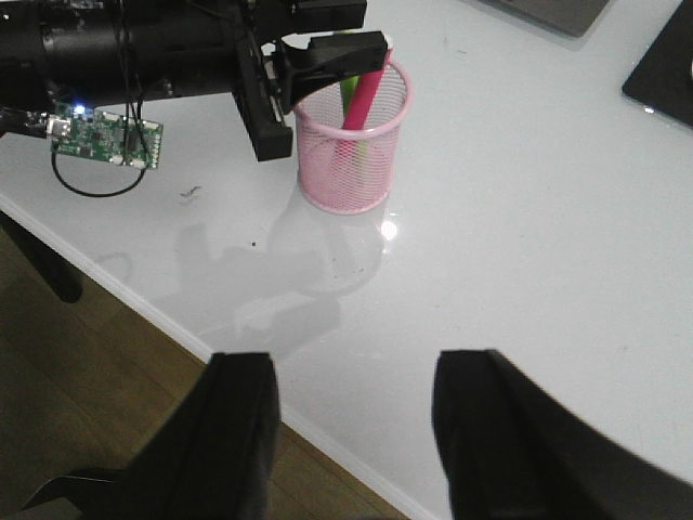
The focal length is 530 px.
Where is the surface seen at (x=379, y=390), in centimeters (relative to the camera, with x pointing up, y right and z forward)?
(-9.9, 2.5, 37.0)

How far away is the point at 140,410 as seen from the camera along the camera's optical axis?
43.13 inches

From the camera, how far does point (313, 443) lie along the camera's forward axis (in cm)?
35.1

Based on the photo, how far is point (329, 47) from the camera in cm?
30.4

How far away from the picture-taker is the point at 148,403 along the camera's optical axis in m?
1.103

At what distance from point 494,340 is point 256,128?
23.7 centimetres

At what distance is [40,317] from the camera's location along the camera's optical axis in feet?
3.903

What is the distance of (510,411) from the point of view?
9.0 cm

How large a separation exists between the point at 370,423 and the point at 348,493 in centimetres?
73.9

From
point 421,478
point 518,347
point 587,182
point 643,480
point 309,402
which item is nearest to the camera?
point 643,480

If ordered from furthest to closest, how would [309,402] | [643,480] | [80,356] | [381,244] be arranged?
[80,356] > [381,244] > [309,402] > [643,480]

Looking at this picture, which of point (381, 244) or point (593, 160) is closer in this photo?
point (381, 244)

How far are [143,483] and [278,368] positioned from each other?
30.5cm

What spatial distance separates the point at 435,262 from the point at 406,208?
55 mm

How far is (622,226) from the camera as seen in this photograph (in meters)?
0.448

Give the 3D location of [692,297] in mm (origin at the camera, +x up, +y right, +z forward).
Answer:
(-39, 270, 416)

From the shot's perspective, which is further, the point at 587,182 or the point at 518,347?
the point at 587,182

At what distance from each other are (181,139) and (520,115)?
0.316 meters

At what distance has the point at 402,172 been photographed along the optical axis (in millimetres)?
469

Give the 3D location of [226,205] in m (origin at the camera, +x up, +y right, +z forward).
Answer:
(0.035, -0.097, 0.444)

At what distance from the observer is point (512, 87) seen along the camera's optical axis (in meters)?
0.528

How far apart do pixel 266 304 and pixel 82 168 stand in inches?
8.12

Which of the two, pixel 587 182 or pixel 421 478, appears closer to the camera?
pixel 421 478
